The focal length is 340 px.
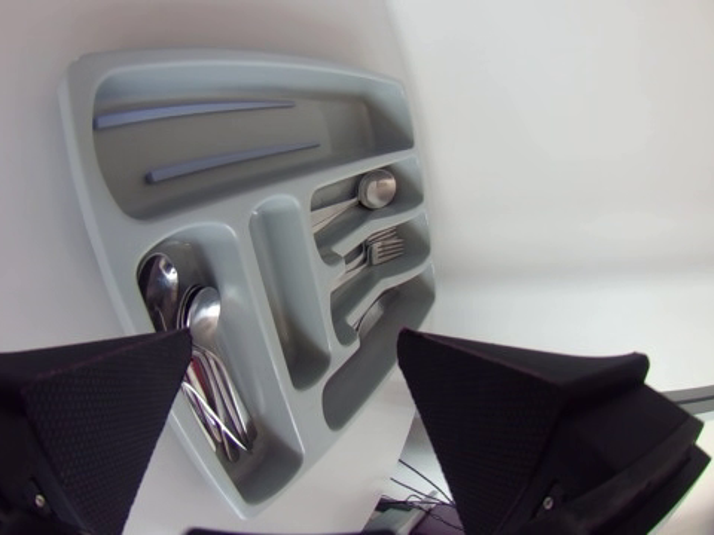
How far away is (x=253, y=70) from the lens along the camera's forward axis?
0.568ft

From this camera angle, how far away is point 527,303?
2.307ft

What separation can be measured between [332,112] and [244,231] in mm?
209

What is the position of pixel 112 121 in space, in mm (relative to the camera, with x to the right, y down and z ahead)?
(-119, -73, 124)

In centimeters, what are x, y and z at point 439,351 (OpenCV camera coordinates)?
(2.1, 2.1, 8.2)

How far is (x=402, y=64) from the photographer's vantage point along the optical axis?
22.07 inches

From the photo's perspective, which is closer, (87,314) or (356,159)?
(87,314)

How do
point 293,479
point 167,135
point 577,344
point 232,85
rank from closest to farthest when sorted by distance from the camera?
point 167,135 < point 232,85 < point 293,479 < point 577,344

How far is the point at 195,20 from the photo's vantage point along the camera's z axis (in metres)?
0.167

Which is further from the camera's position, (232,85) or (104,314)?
(232,85)

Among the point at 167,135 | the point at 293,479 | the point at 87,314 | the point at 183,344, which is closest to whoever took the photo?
the point at 183,344

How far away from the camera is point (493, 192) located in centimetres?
64.1

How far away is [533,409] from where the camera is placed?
0.052 metres

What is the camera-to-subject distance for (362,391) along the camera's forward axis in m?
0.288

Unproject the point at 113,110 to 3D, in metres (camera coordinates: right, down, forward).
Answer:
(-0.121, -0.080, 0.125)

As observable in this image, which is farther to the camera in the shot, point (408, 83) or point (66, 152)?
point (408, 83)

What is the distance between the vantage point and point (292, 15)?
26.4 centimetres

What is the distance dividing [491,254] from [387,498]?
87.5cm

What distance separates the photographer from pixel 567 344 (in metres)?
0.689

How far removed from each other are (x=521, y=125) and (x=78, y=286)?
2.261ft

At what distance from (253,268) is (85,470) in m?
0.139

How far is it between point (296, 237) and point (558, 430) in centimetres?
18.4

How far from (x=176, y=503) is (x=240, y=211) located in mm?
194
